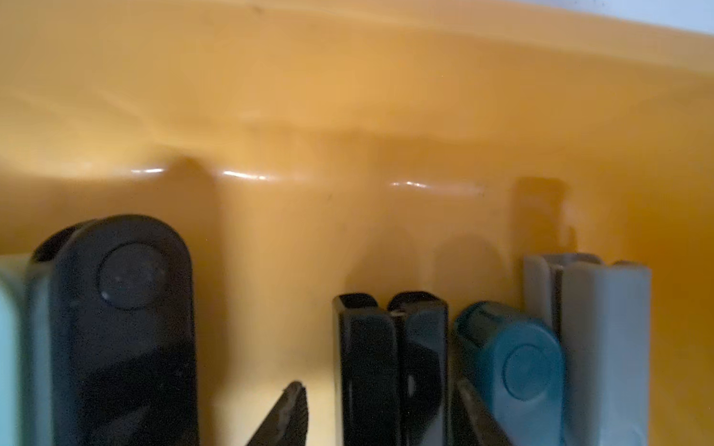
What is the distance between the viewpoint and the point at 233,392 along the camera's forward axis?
0.387 ft

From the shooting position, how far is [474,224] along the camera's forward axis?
12.5 centimetres

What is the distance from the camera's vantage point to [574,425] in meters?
0.10

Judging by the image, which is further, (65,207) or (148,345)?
(65,207)

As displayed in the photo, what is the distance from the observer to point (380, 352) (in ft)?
0.31

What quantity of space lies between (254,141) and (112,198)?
0.177ft

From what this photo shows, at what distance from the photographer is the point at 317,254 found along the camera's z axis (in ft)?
0.40

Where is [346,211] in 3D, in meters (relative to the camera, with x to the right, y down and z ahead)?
(-0.003, -0.004, 0.121)

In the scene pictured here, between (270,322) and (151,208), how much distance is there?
55 millimetres

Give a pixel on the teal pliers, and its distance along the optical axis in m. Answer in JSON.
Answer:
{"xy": [514, 368], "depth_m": 0.100}

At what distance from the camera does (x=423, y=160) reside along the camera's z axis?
0.370 feet

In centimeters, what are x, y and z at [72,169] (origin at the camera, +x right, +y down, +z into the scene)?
(-9.3, -1.6, 11.2)

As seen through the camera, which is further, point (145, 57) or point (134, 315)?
point (134, 315)

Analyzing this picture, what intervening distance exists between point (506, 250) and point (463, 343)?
3.9 centimetres

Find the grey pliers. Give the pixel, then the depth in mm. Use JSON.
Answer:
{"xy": [603, 329], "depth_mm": 95}

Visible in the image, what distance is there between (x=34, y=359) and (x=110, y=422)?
0.080 ft

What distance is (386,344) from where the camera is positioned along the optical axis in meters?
0.10

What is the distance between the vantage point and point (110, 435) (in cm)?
8.6

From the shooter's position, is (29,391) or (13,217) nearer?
(29,391)
